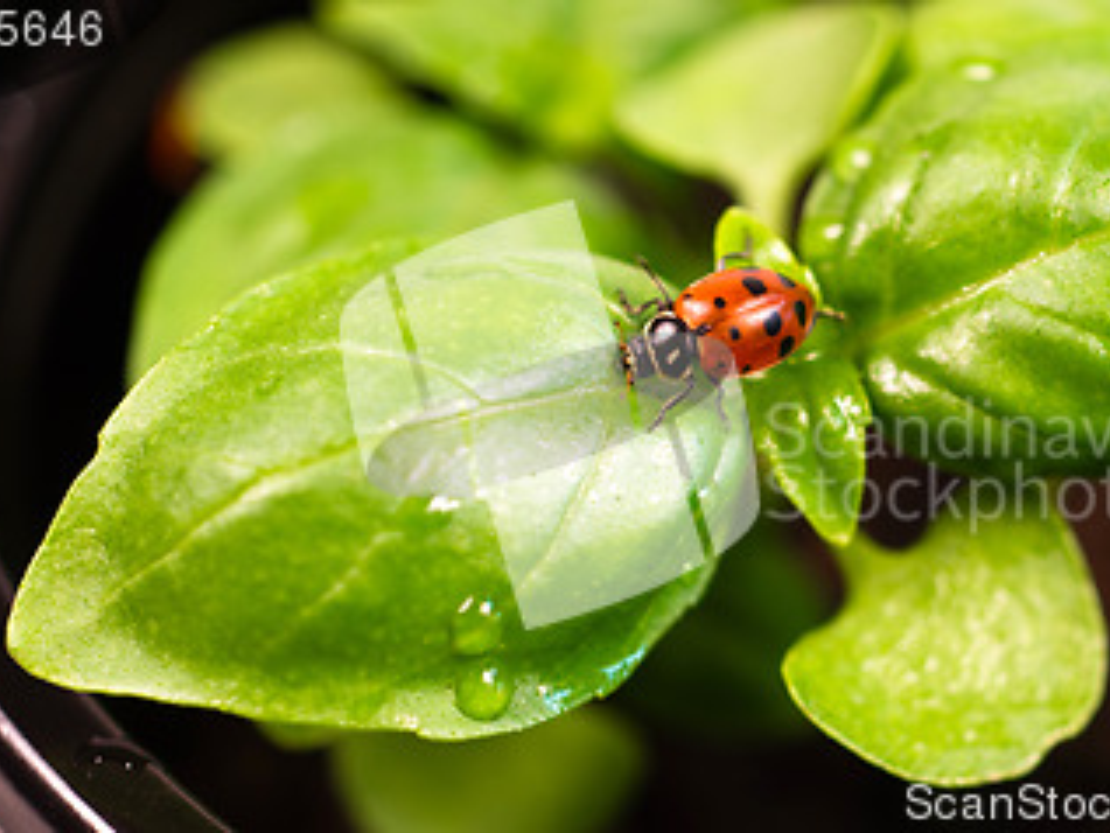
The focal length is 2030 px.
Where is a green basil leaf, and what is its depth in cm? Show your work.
Location: (358, 561)
Endpoints: (22, 582), (751, 449)
Size in the image = √((751 - 22)² + (582 - 449)²) = 741 px
Physical size ≈ 2.1 cm
Distance = focal length · physical size / size in the image = 2030 · 2.1 / 741 = 5.8 cm
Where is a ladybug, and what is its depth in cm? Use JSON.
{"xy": [719, 327], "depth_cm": 6.2}
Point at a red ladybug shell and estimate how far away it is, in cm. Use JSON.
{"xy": [747, 316], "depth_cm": 6.2}
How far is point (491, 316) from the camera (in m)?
0.059
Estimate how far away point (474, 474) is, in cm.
5.7
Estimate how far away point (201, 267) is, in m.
0.075
